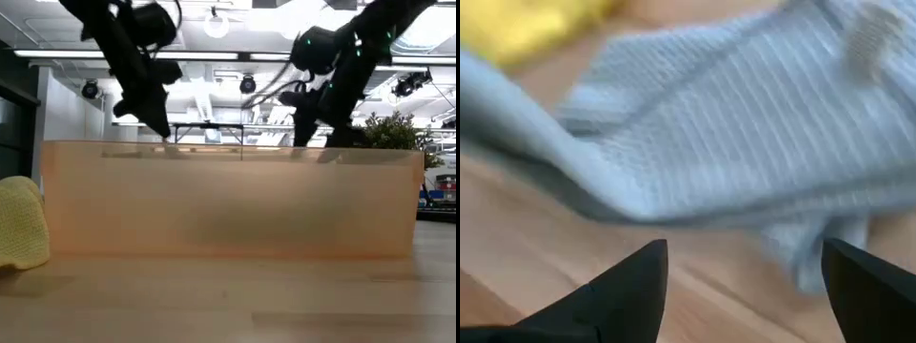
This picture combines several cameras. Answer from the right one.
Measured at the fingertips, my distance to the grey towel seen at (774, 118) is 11.8 cm.
